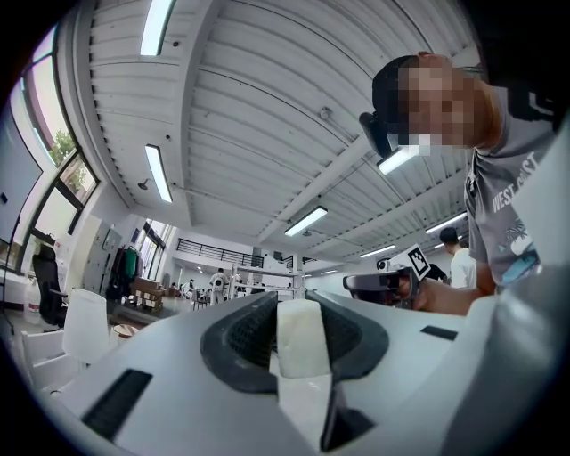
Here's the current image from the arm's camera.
What's the 3D distance the point at [371, 166] to the point at [355, 183]? Answer in a sentence.
distance from the point at [371, 166] to the point at [355, 183] is roughly 1.3 feet
Which has the larger distance to the camera, the point at [240, 206] or the point at [371, 166]? Answer in a sentence.
Of the point at [240, 206] and the point at [371, 166], the more distant from the viewpoint is the point at [240, 206].
In this picture, how far from the camera is the point at [259, 124]? Tell me briefly.
The point at [259, 124] sits 4.2 feet from the camera.
